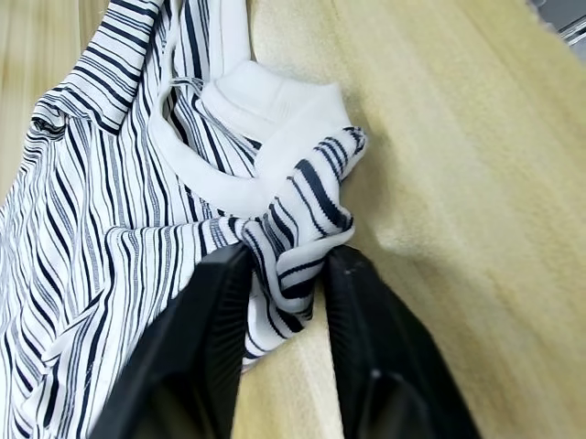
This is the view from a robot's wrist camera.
Q1. How much distance separates the camera from the spot at 518,305? Roughly is fine.
A1. 7 cm.

Q2. How far does the spot at 518,305 sit from the spot at 243,217? Roughly is fine.
A2. 9 cm.

Q3. Let me check the distance from the spot at 137,325 to the spot at 489,187. Roughly is fine.
A3. 15 cm.

Q4. Taking depth into account, what's the distance between the spot at 450,153 and the spot at 393,58? Roughly is fine.
A4. 4 cm.

Q5. Checking: how far is the spot at 393,58 from my camera right now? Roughly is fine.
A5. 10 cm.

